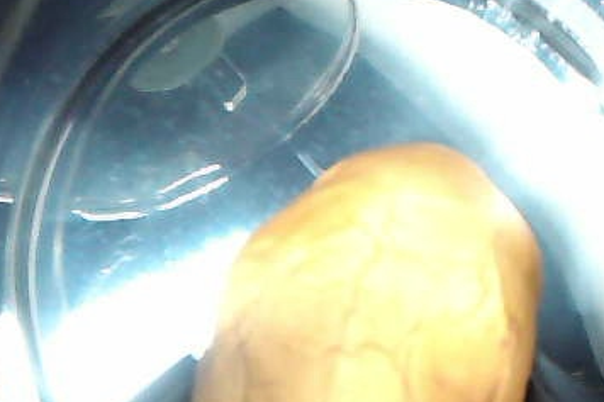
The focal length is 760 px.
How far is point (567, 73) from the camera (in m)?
0.164
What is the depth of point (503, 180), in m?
0.164
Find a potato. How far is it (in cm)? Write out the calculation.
Position in the image: (365, 372)
Endpoints: (202, 362), (524, 396)
Span in pixels = sqrt((524 - 202)^2 + (396 - 362)^2) = 324 px
Actual span: about 4.3 cm
Depth = focal length * actual span / span in pixels = 760 * 4.3 / 324 = 10.1 cm
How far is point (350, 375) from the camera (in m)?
0.093
